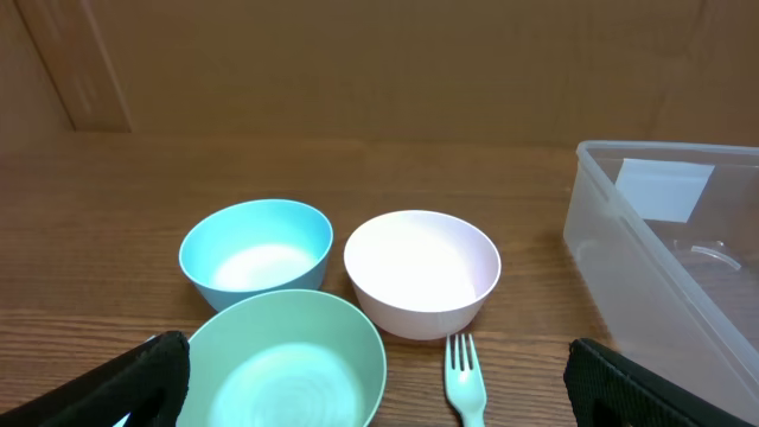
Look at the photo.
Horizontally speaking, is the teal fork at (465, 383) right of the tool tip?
yes

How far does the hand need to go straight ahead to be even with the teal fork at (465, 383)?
10.3 centimetres.

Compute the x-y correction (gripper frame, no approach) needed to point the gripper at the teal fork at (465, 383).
It's 5.5 centimetres to the right and 13.4 centimetres down in the gripper's frame.

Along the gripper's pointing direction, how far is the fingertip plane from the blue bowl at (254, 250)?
It's 23.7 centimetres.

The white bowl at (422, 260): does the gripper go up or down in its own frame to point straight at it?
You'd move down.

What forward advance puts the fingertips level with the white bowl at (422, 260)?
Still 22.0 centimetres.

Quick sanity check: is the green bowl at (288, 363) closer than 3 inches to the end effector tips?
no

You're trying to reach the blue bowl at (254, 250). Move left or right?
Should be left.

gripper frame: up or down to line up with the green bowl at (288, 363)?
It's down.

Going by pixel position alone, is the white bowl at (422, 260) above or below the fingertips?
In the photo, the white bowl at (422, 260) is above the fingertips.

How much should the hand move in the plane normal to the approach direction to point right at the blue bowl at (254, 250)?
To line the gripper up with the blue bowl at (254, 250) in its own frame, it should move 11.8 centimetres to the left and 11.6 centimetres down.

